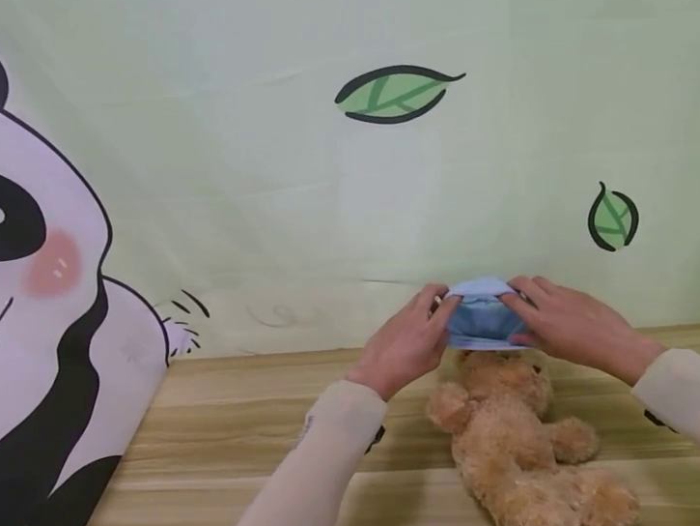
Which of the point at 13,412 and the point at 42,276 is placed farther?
the point at 42,276

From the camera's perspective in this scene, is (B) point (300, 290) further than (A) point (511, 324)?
Yes

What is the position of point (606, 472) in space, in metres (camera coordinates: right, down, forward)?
(0.247, 0.224, 0.470)

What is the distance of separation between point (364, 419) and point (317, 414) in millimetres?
49

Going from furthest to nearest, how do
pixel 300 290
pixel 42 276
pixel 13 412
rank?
pixel 300 290 → pixel 42 276 → pixel 13 412

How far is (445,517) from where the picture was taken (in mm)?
565

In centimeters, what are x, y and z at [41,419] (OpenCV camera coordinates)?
(-34.4, 19.5, 57.7)

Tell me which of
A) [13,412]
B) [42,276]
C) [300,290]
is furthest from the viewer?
[300,290]

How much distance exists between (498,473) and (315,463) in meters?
0.203

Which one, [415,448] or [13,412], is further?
[415,448]

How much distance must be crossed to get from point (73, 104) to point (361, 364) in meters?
0.444

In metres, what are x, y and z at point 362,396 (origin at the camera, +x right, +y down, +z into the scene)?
(0.013, 0.145, 0.488)

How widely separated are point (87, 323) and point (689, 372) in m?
0.694

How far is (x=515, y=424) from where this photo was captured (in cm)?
56.6

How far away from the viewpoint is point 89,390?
0.654m

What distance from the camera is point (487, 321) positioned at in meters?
0.654

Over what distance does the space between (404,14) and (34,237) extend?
48.4 centimetres

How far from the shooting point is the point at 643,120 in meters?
0.546

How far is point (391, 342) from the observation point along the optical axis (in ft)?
1.795

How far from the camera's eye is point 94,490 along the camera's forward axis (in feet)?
2.167

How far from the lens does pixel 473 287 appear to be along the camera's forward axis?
22.74 inches

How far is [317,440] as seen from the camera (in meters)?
0.444

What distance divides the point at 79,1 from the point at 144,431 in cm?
61.7
